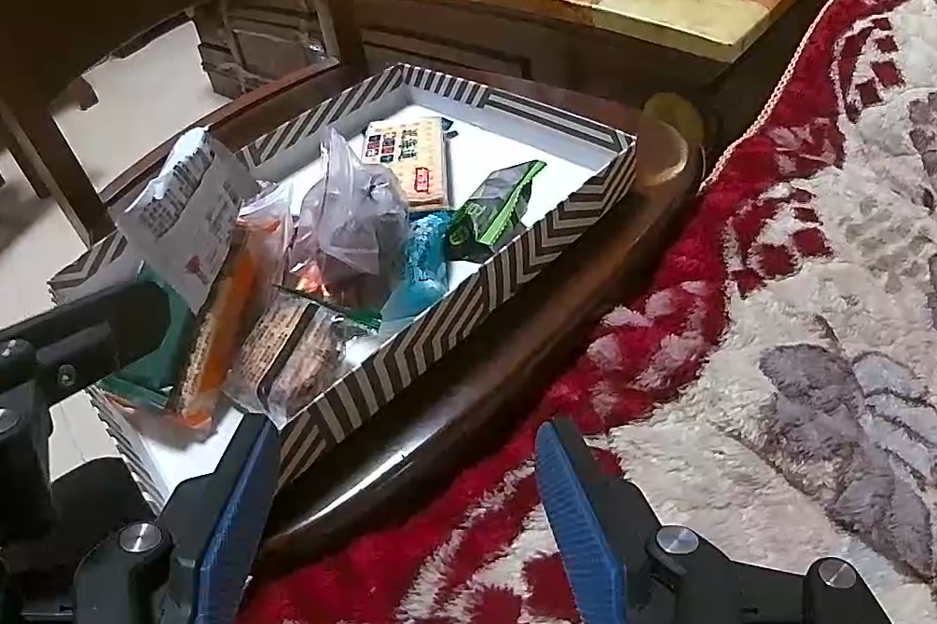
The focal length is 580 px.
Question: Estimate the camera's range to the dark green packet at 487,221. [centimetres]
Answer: 29 centimetres

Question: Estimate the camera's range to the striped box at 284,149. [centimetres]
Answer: 42 centimetres

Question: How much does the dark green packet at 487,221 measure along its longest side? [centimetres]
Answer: 7 centimetres

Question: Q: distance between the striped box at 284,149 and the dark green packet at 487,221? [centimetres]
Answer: 20 centimetres

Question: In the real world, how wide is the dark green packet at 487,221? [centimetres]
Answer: 3 centimetres

